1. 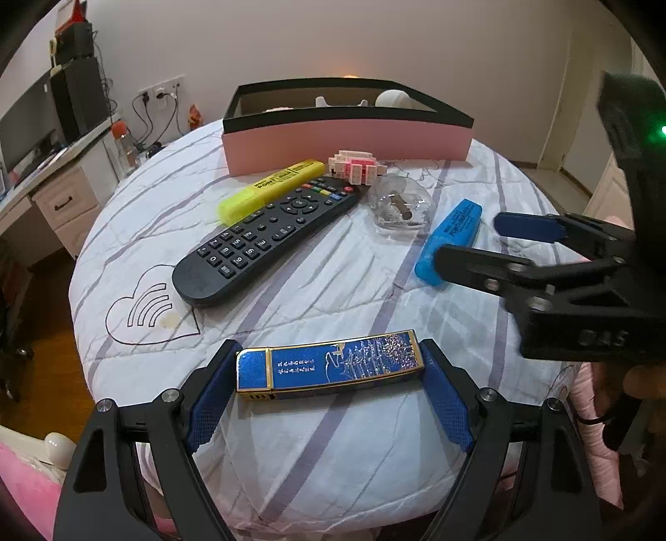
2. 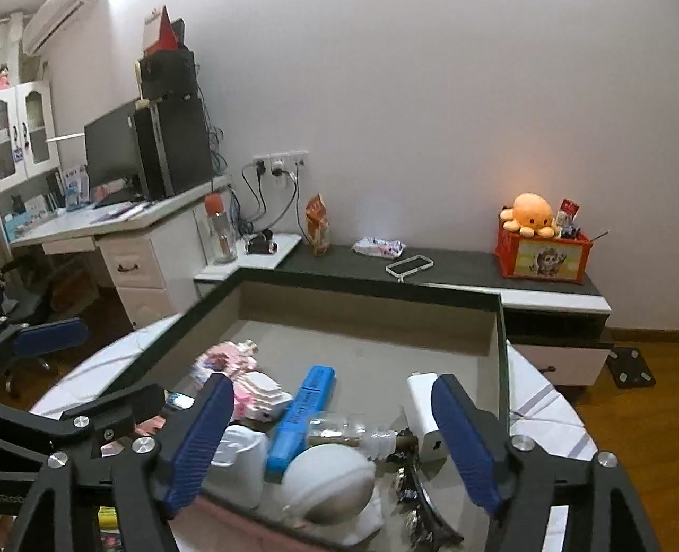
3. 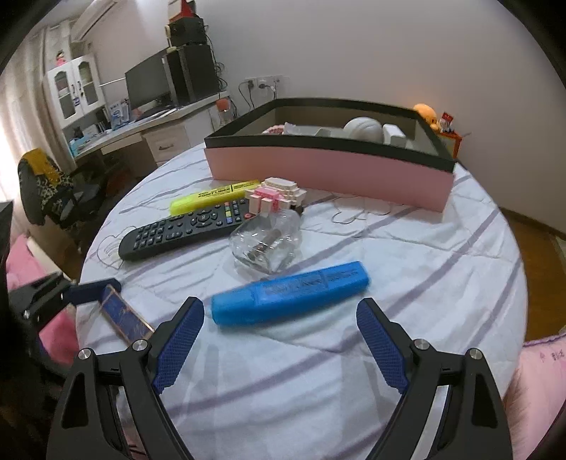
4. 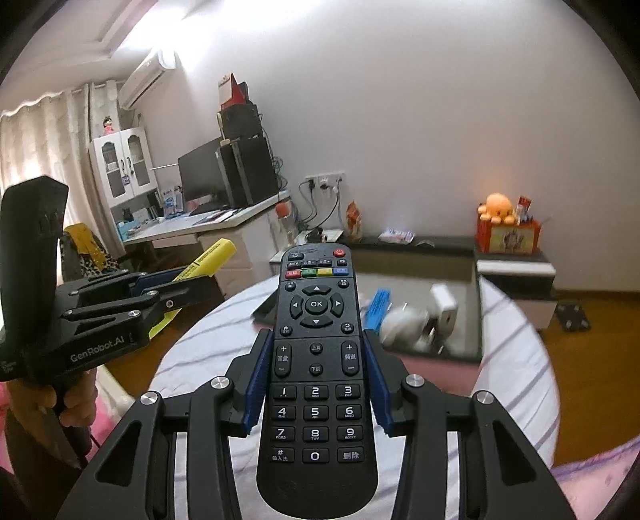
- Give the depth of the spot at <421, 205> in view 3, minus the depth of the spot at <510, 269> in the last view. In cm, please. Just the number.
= -64.9
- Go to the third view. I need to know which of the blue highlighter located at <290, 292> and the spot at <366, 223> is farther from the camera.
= spot at <366, 223>
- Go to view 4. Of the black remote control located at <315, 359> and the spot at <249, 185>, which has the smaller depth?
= black remote control located at <315, 359>
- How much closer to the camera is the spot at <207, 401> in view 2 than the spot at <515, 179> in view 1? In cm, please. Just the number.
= 16.0
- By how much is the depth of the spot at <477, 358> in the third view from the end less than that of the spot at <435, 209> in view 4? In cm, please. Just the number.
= 90.9
